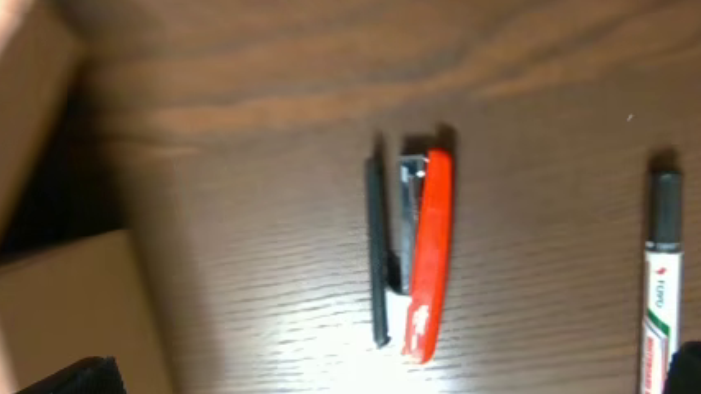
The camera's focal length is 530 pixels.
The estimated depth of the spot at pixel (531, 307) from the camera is 10.4in.
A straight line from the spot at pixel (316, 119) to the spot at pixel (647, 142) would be 6.3in long.
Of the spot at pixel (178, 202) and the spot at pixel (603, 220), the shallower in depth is the spot at pixel (603, 220).
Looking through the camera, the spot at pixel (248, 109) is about 10.8in away.
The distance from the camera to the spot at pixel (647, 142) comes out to 9.5in.
